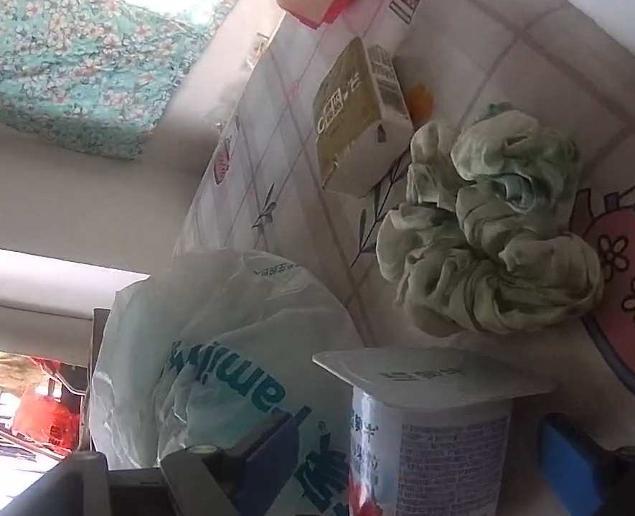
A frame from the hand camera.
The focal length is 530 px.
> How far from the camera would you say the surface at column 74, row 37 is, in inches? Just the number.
64.5
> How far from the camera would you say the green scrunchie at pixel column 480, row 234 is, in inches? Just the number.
6.2
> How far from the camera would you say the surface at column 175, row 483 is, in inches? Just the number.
3.3
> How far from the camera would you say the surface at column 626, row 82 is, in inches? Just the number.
5.9
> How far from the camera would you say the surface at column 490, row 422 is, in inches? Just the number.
5.7
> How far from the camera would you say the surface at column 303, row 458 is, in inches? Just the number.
8.7
